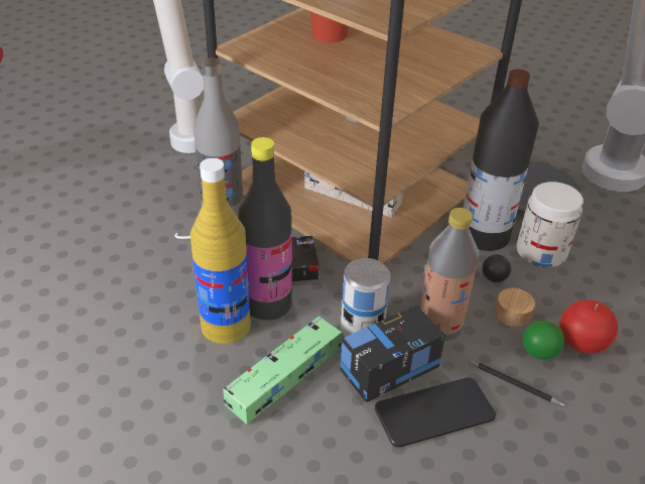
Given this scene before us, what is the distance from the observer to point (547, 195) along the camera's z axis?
1.208 m

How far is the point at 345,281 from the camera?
1061 mm

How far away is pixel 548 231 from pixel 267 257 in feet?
1.511

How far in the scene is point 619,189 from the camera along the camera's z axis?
141.2 centimetres

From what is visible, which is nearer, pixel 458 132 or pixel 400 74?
pixel 400 74

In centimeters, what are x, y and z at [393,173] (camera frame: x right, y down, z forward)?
(11.4, -10.9, 120.3)

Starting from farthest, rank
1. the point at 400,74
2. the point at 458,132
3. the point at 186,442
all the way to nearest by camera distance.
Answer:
the point at 458,132
the point at 400,74
the point at 186,442

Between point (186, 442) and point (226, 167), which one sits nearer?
point (186, 442)

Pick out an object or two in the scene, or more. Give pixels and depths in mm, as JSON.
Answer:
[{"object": "phone", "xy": [433, 411], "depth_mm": 1023}, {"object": "jar", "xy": [549, 224], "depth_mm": 1195}]

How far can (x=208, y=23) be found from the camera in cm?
118.7

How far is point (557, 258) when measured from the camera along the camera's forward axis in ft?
4.075

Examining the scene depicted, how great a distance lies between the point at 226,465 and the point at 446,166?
0.766 meters

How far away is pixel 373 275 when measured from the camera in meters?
1.057

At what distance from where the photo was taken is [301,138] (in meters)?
1.274

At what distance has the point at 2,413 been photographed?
1005mm

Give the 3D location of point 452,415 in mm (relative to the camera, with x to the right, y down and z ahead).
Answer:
(175, 235, 1019)

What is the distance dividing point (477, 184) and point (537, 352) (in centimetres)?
29.1

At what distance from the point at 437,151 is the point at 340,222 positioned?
0.689ft
